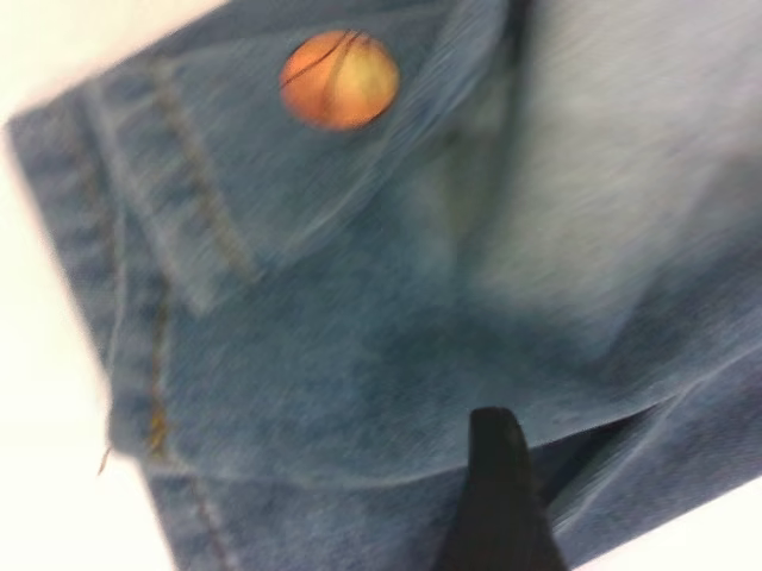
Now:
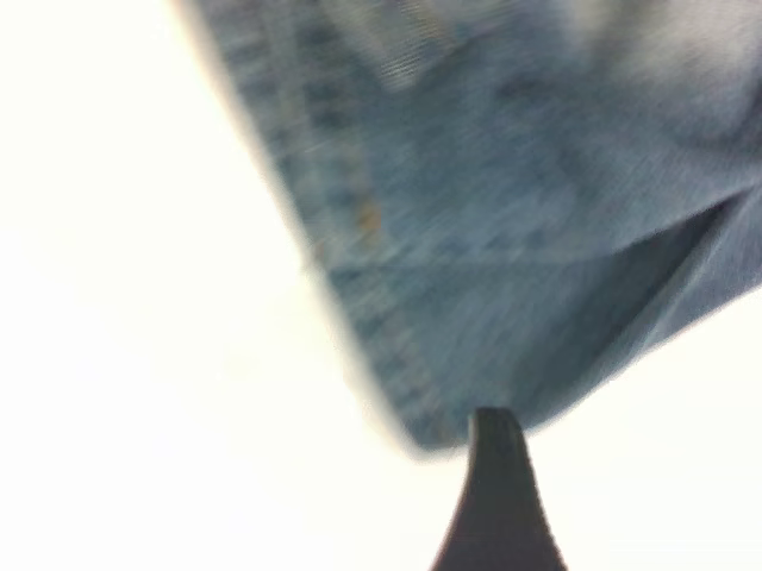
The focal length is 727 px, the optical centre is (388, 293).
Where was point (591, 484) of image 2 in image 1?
out of view
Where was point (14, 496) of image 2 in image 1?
out of view
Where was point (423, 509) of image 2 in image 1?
out of view
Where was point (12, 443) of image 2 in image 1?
out of view
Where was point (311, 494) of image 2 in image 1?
out of view
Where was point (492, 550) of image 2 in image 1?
on the gripper
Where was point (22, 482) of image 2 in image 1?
out of view
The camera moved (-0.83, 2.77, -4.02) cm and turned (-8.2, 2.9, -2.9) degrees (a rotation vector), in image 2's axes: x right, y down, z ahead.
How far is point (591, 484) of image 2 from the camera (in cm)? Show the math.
Same point in image 1: out of view, so can't triangulate
Estimated depth ≈ 22.0 cm
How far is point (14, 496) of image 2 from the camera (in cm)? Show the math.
Same point in image 1: out of view, so can't triangulate
Estimated depth ≈ 24.1 cm
